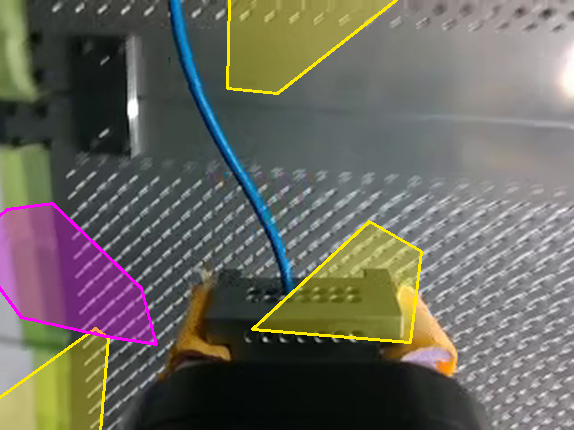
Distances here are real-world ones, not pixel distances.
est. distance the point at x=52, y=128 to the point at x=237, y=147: 16.9 centimeters
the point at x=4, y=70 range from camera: 48.2 centimeters
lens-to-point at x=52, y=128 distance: 49.4 centimeters
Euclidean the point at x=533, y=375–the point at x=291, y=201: 28.4 centimeters
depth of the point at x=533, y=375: 50.7 centimeters
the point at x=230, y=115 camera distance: 46.8 centimeters
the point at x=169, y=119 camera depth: 47.7 centimeters
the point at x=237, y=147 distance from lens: 47.6 centimeters
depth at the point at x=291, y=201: 48.5 centimeters
